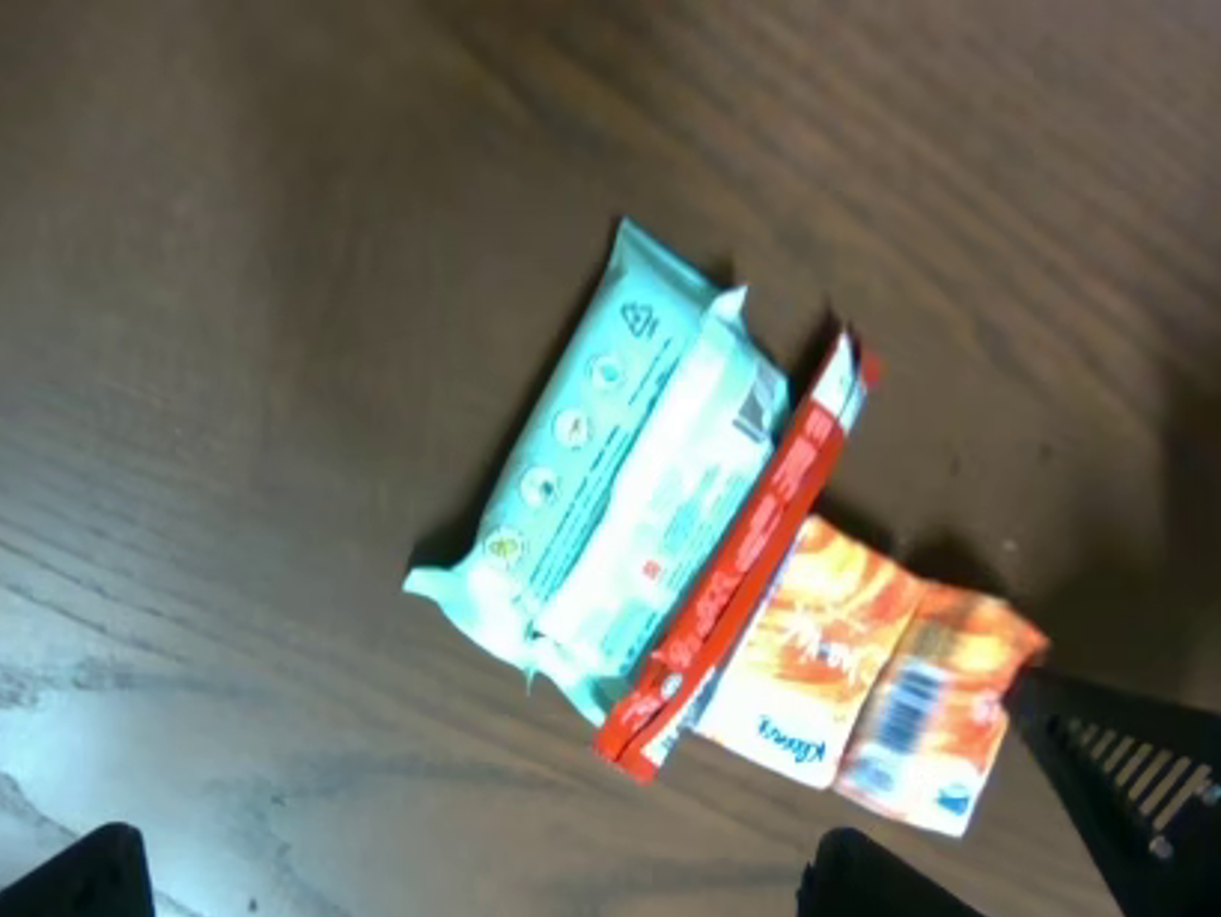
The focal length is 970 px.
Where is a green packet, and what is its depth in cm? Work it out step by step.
Pixel: (644, 448)
Endpoints: (502, 659), (726, 290)
Size in the image = sqrt((726 - 502)^2 + (659 - 290)^2) = 432 px
Real size ≈ 12.7 cm
Distance = focal length * real size / size in the image = 970 * 12.7 / 432 = 28.5 cm
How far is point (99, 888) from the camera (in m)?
0.087
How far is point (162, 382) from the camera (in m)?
0.263
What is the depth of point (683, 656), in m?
0.279
